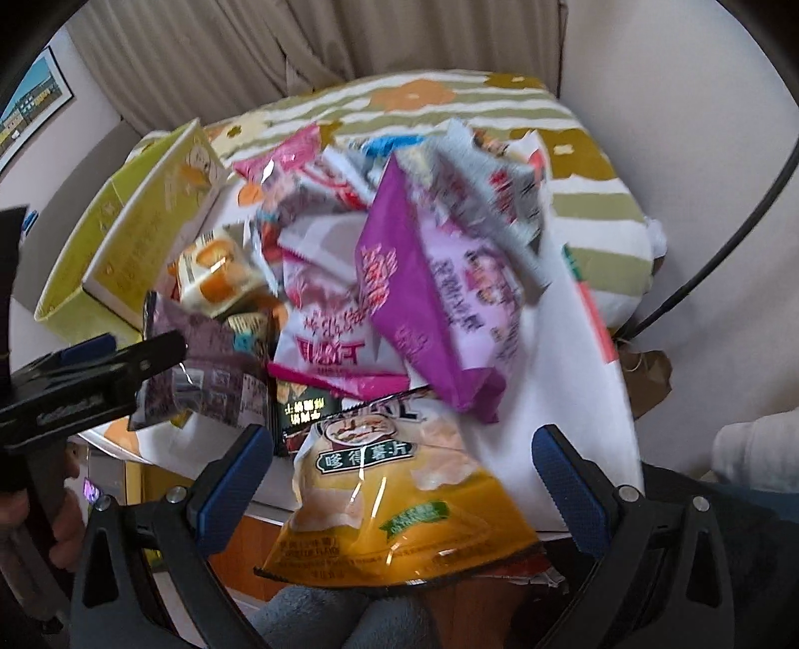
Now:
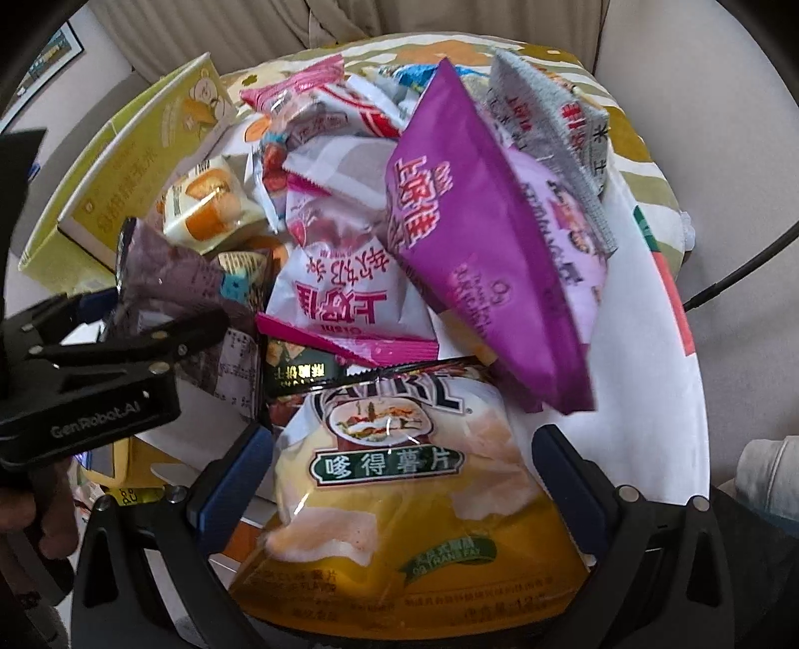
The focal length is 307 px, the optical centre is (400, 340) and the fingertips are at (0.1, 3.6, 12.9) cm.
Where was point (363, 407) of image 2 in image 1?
[348, 422]
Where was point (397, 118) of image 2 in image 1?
[365, 191]
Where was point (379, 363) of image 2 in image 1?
[363, 396]
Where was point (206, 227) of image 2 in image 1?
[218, 291]
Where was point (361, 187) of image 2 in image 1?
[339, 262]
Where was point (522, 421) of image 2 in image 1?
[479, 429]
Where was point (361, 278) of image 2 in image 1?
[344, 331]
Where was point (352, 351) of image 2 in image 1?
[343, 388]
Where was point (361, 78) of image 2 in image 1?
[335, 150]
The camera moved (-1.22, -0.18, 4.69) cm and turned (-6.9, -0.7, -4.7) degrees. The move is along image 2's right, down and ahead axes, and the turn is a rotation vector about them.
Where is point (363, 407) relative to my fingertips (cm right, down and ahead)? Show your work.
In image 1: (348, 422)
Lens distortion: too large to triangulate
Depth ≈ 11.2 cm
Right of the camera = (x − centre x) × depth ÷ focal length = (363 − 400) × 11.2 ÷ 307 = -1.3 cm
Down from the camera = (y − centre y) × depth ÷ focal length = (407 − 340) × 11.2 ÷ 307 = 2.4 cm
Offset = (right, down, depth) − fingertips = (-1.3, 2.4, 11.2) − (0.1, 3.6, 12.9) = (-1.4, -1.2, -1.7) cm
If I closed now, would that point be between the fingertips? maybe
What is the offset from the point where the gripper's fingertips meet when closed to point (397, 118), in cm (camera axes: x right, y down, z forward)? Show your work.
In image 1: (365, 191)
Lens distortion: too large to triangulate
Depth ≈ 15.6 cm
Right of the camera ≈ -0.2 cm
Down from the camera ≈ -14.0 cm
Offset = (right, down, depth) − fingertips = (-0.2, -14.0, 15.6) − (0.1, 3.6, 12.9) = (-0.3, -17.6, 2.7) cm
If I closed now, would that point be between the fingertips? no
